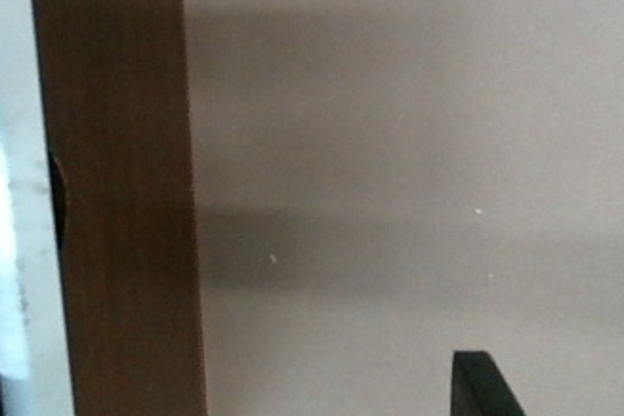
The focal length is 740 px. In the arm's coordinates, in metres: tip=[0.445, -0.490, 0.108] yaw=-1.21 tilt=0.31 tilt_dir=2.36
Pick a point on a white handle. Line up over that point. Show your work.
White handle: pixel (18, 258)
Where the gripper would land: (343, 213)
Error right in the picture ≈ -0.023 m
Error up in the picture ≈ 0.046 m (measured in the arm's xy plane; from this camera angle, the point appears below the landing spot)
Picture right, in the arm's axes = (cos(yaw), sin(yaw)) = (cos(-1.21), sin(-1.21)) = (0.353, -0.936)
Picture up, in the arm's axes = (-sin(yaw), cos(yaw)) = (0.936, 0.353)
Move = error right × picture right + error up × picture up = -0.023 × (0.353, -0.936) + 0.046 × (0.936, 0.353) = (0.035, 0.038) m
Target = tip + move = (0.445, -0.490) + (0.035, 0.038) = (0.480, -0.452) m
Distance to move = √(0.035² + 0.038²) = 0.052 m
Lined up before moving (within 0.02 m)? 0.052 ≥ 0.02, so no
